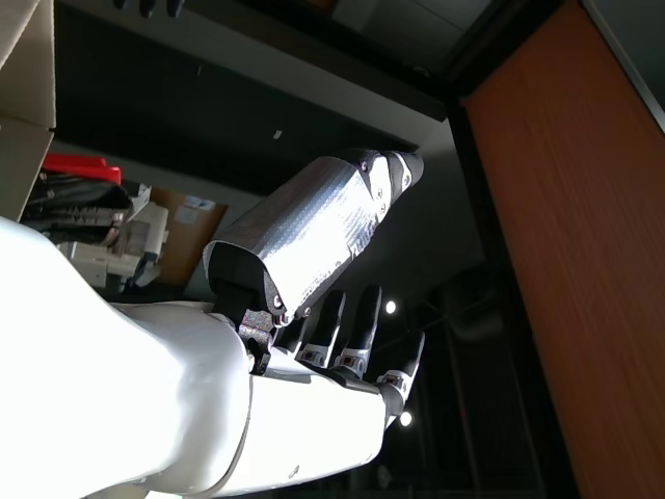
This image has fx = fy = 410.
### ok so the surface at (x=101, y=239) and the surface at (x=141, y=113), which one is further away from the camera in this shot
The surface at (x=141, y=113)

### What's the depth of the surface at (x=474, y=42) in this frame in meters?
2.23 m

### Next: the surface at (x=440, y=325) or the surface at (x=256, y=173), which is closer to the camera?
The surface at (x=256, y=173)

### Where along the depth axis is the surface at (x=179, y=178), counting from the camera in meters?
2.84 m

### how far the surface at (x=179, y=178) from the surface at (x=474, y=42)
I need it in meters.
2.06 m

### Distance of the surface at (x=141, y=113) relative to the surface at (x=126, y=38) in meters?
0.53 m

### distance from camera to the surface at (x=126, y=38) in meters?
1.98 m

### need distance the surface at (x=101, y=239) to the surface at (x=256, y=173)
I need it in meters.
1.71 m

